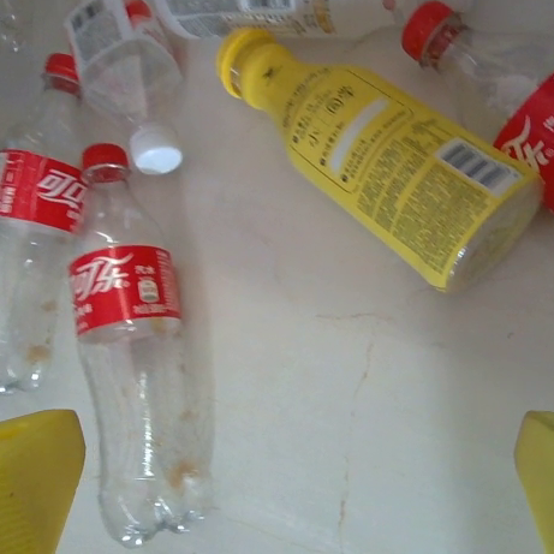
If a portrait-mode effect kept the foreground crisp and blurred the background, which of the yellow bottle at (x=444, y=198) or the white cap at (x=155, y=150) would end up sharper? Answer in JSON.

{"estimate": "the yellow bottle"}

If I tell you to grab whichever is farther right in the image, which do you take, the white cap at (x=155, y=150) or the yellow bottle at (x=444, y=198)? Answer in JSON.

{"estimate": "the yellow bottle"}

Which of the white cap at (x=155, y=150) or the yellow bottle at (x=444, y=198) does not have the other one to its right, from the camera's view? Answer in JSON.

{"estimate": "the yellow bottle"}

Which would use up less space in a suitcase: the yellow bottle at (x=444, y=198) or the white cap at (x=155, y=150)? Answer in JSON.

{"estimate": "the white cap"}

